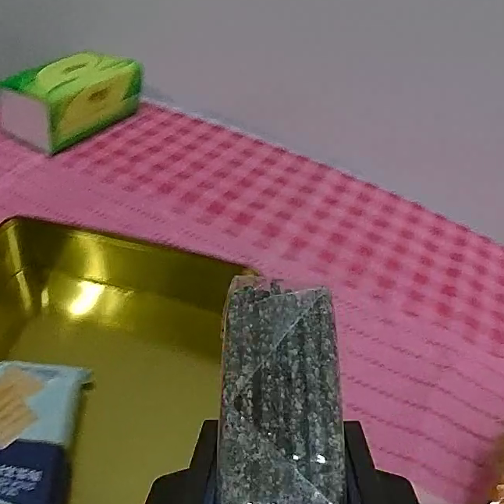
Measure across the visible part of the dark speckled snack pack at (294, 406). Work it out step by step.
Real span ≈ 2.6 cm
Edge pixels: (220, 405), (341, 407)
Apparent span = √((341 - 220)² + (407 - 405)²) = 121 px
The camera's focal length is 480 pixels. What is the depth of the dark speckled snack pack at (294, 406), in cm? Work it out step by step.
Depth = focal length × real span / apparent span = 480 × 2.6 / 121 = 10.3 cm
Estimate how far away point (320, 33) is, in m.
0.41
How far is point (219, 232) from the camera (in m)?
0.38
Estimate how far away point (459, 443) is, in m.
0.29
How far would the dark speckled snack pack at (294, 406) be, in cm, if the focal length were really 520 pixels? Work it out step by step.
Depth = focal length × real span / apparent span = 520 × 2.6 / 121 = 11.2 cm
